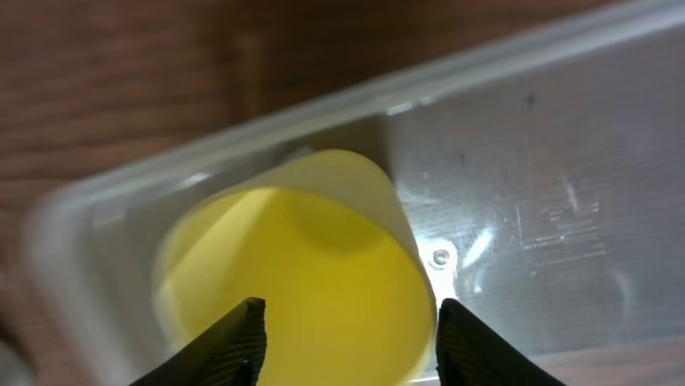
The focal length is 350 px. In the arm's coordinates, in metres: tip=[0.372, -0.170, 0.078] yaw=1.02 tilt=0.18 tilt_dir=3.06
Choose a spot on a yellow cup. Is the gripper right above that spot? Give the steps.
Yellow cup: pixel (298, 240)
Where the gripper would land: (355, 220)
Gap right in the image ≈ -0.027 m
Gap up in the image ≈ -0.008 m
Image right, in the arm's axes = (cos(yaw), sin(yaw)) = (cos(1.02), sin(1.02)) = (0.523, 0.852)
Image up, in the arm's axes = (-sin(yaw), cos(yaw)) = (-0.852, 0.523)
Move = gap right × image right + gap up × image up = -0.027 × (0.523, 0.852) + (-0.008) × (-0.852, 0.523) = (-0.007, -0.027) m
Goal = tip + move = (0.372, -0.170) + (-0.007, -0.027) = (0.365, -0.197) m
Distance to move = √((-0.007)² + (-0.027)²) = 0.028 m
Lined up (within 0.02 m)? 0.028 ≥ 0.02, so no
